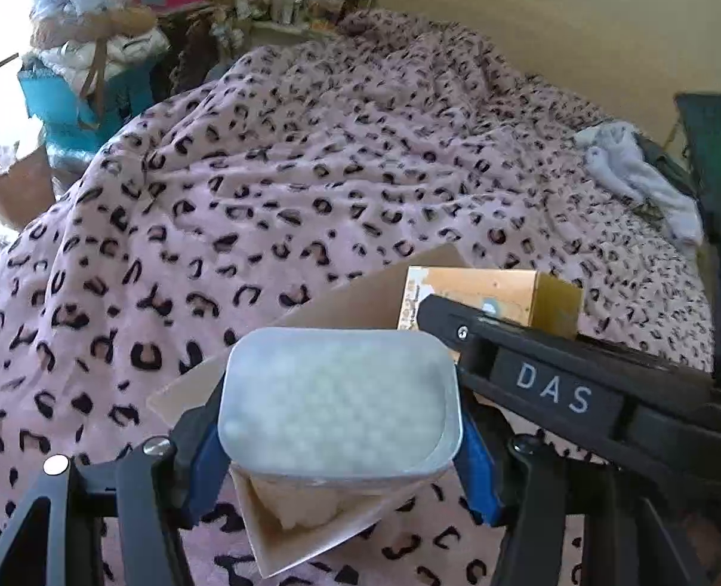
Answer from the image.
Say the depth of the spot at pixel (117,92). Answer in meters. 0.757
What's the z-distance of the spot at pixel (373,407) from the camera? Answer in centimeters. 8.3
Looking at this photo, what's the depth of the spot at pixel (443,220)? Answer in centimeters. 54.9
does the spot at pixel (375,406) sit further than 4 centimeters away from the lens yes
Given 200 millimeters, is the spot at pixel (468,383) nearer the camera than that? yes
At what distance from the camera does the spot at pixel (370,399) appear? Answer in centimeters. 8.3
